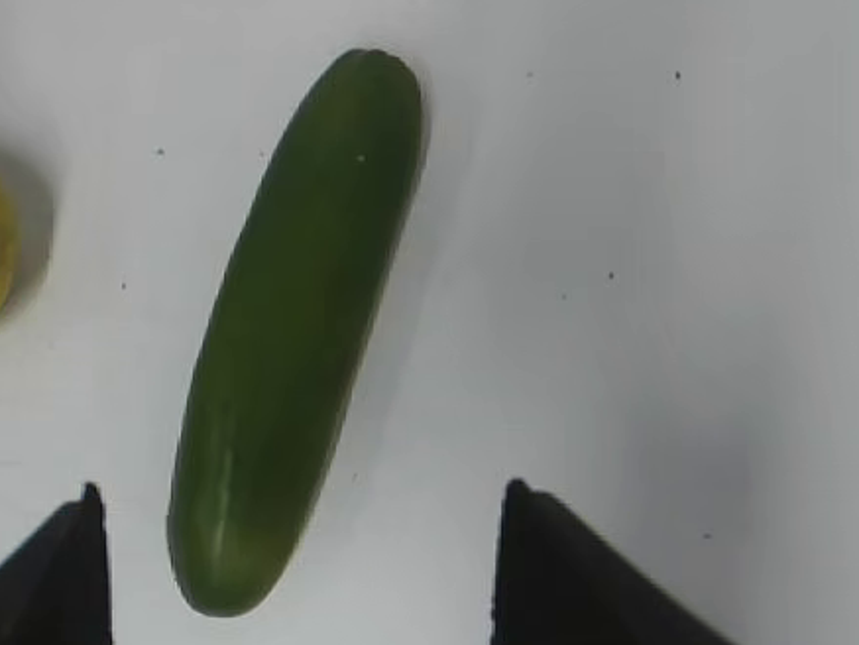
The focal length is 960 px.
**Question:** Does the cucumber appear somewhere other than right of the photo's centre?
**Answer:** Yes

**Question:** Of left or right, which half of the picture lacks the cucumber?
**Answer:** Right

